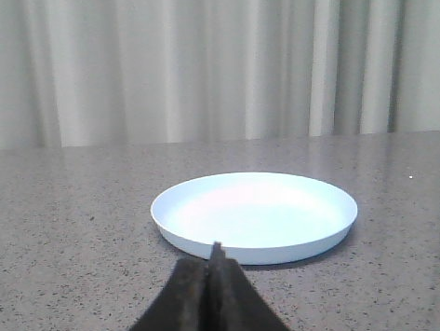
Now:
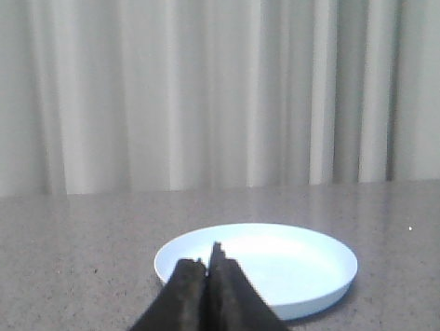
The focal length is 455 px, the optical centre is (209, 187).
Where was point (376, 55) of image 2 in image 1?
[381, 0]
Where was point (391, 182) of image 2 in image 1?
[393, 133]
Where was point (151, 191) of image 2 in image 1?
[148, 144]
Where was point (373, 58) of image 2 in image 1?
[378, 3]
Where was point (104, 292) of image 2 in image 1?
[101, 238]
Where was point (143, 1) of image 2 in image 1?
out of view
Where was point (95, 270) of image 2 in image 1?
[91, 218]
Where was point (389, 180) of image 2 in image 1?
[391, 132]
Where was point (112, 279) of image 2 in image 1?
[108, 226]
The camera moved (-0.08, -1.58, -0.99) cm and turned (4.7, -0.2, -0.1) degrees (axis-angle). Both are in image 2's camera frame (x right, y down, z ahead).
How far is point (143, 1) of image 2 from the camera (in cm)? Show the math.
In image 1: out of view, so can't triangulate
Depth by eye: about 70.2 cm
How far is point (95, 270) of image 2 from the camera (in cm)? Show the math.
In image 1: (91, 218)
Lens distortion: small
Corrected for the turn = (91, 218) rotated by (-4.7, 0.2, 0.1) degrees = (92, 256)
Parallax in y = 256 - 270 = -14 px
Pixels from centre = 256 - 187 = 69 px
Depth = (focal length * move down - pixels from centre * move ahead) / parallax = (455 * (-1.58) - 69 * (-0.99)) / (-14) = (-718.9 - (-68.31)) / (-14) = -650.59 / (-14) = 46.5 cm
